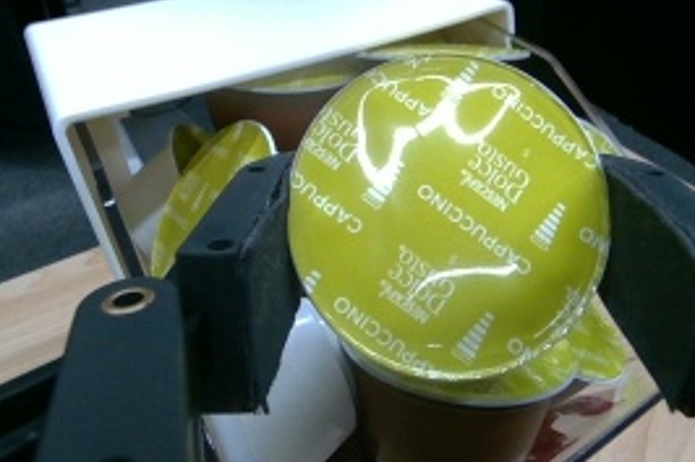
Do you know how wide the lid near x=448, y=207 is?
2.0 in
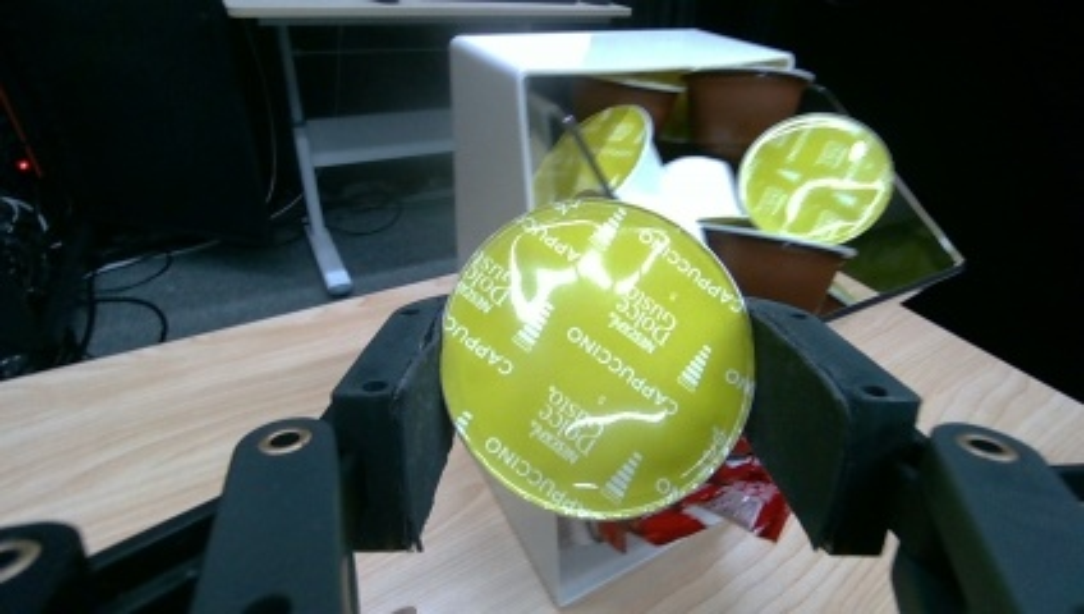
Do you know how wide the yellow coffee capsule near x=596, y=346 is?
2.0 in
